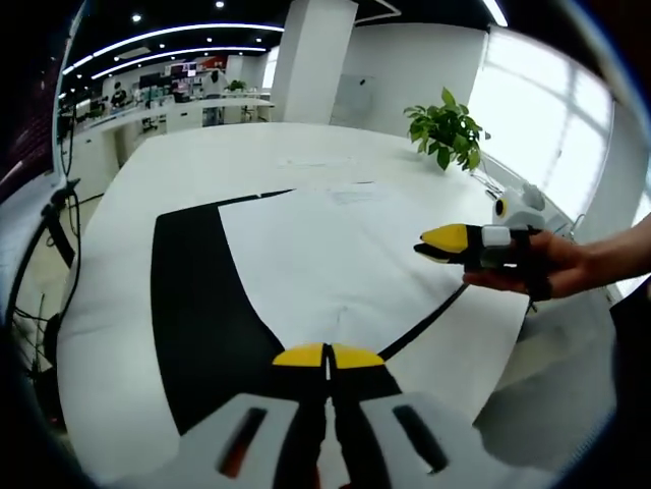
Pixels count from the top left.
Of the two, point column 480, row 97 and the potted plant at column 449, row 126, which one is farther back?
Point column 480, row 97
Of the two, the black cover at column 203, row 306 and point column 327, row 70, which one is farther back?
Point column 327, row 70
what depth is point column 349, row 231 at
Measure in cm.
31.3 cm
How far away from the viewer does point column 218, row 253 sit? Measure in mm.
239 mm
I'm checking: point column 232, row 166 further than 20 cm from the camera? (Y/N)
Y
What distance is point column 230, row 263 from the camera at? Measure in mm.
233 mm
